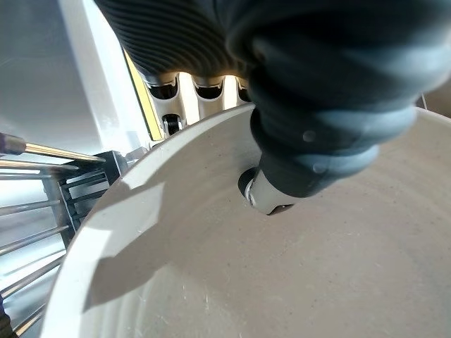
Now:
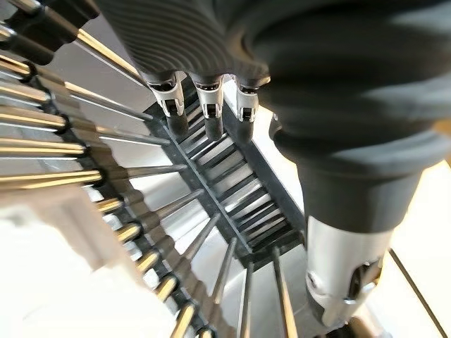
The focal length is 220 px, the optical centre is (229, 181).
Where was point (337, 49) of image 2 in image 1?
on the gripper
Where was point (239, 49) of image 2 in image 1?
on the gripper
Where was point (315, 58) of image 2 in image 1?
on the gripper
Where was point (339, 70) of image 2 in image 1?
on the gripper
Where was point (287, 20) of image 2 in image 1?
on the gripper
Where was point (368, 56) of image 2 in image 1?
on the gripper
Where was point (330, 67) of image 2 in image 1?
on the gripper
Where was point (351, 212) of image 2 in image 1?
on the gripper
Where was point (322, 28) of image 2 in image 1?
on the gripper
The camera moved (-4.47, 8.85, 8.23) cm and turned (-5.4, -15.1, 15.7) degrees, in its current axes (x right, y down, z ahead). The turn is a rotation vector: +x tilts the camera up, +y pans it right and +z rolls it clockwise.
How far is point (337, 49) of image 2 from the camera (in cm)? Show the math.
Same point in image 1: it moves with the camera, so can't triangulate
Depth ≈ 4.4 cm
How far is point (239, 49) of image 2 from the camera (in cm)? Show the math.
Same point in image 1: it moves with the camera, so can't triangulate
Depth ≈ 6.0 cm
